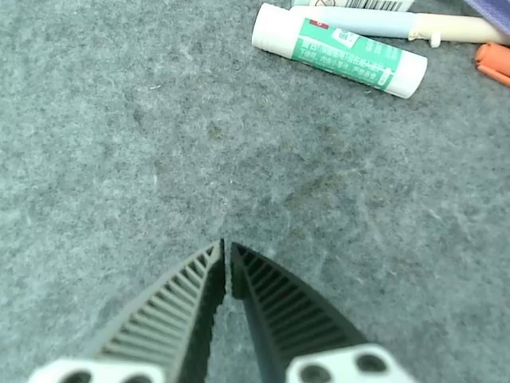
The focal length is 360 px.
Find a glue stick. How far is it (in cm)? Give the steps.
Pixel: (339, 52)
Endpoints: (255, 23), (421, 80)
Span in pixels = sqrt((421 - 255)**2 + (80 - 23)**2) = 176 px
Physical span ~ 8.1 cm
Depth = focal length * physical span / span in pixels = 360 * 8.1 / 176 = 16.6 cm
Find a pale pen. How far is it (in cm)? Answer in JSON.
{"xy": [399, 24], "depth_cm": 17.7}
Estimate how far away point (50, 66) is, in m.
0.17
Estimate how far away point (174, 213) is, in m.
0.15
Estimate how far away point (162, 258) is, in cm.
15.0
